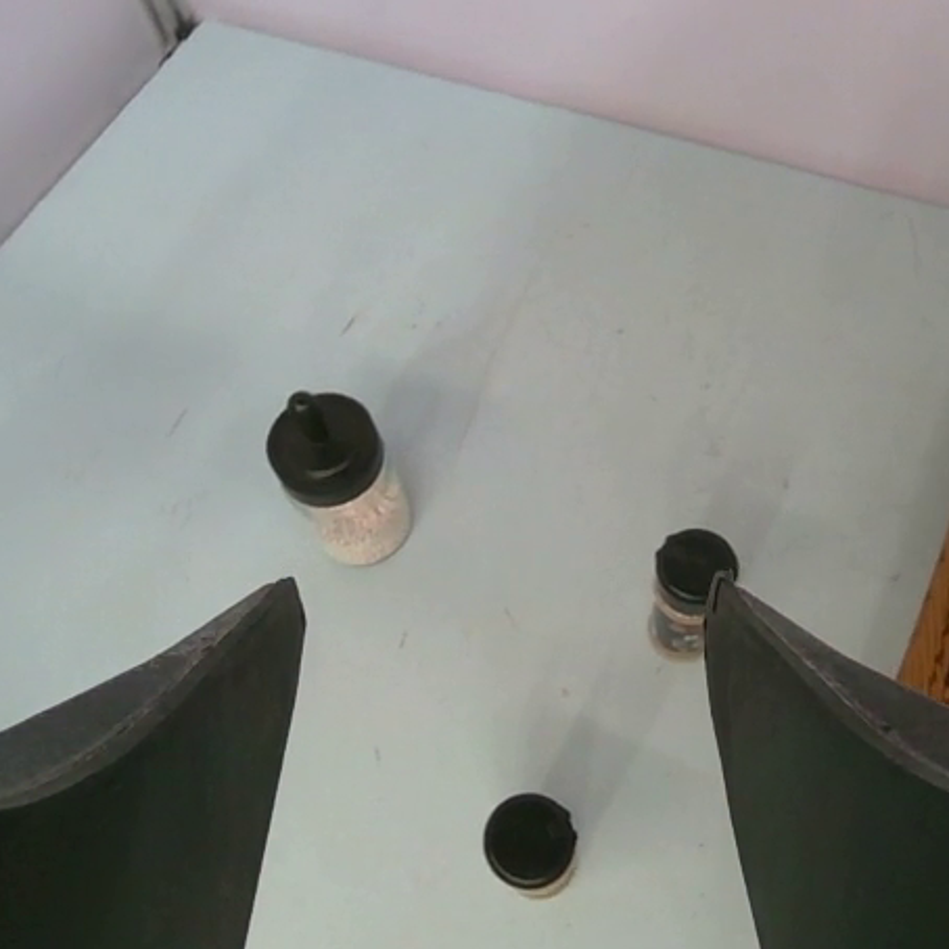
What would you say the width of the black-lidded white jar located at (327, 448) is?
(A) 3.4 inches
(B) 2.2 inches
(B)
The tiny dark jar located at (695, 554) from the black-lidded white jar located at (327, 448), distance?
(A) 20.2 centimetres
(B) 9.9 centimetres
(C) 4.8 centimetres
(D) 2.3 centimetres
(A)
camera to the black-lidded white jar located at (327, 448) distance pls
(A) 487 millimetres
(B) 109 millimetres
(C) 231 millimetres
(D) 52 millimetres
(A)
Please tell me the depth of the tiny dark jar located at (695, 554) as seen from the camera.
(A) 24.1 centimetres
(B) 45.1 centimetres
(B)
